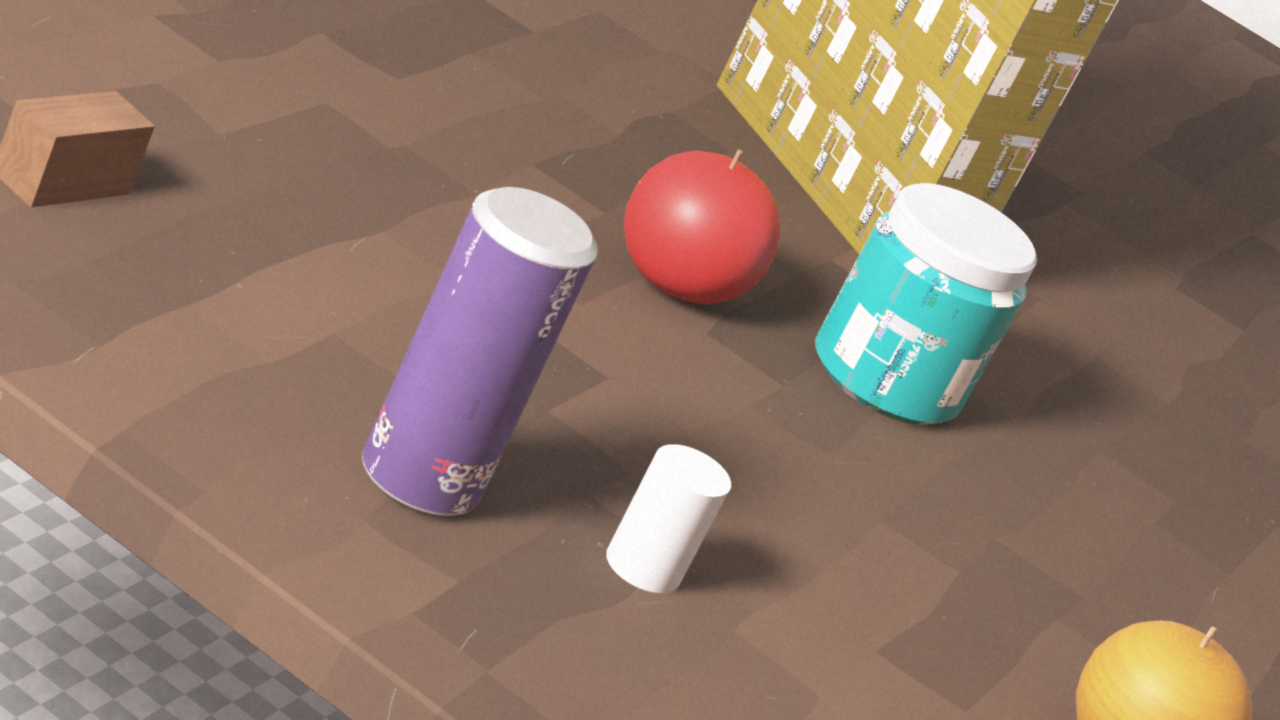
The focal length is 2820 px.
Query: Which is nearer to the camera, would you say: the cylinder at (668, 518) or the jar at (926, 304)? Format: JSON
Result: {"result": "cylinder"}
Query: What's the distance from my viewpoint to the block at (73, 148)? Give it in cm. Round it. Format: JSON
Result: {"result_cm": 123}
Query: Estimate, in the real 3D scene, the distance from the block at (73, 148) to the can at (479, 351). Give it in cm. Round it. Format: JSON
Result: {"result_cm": 23}
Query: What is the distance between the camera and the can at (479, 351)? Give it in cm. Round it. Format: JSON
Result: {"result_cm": 112}
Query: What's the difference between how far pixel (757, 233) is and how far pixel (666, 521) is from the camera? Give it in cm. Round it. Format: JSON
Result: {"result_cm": 22}
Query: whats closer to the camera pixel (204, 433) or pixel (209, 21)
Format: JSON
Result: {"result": "pixel (204, 433)"}
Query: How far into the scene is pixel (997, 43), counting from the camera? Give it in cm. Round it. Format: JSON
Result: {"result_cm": 147}
